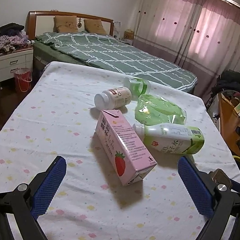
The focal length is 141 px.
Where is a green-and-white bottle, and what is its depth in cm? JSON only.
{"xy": [171, 138], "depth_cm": 24.6}
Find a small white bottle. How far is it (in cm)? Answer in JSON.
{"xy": [113, 101], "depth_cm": 31.2}
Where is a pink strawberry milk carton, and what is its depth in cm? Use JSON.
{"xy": [125, 150], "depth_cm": 18.8}
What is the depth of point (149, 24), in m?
2.84
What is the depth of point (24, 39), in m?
1.38
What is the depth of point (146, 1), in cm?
257.9
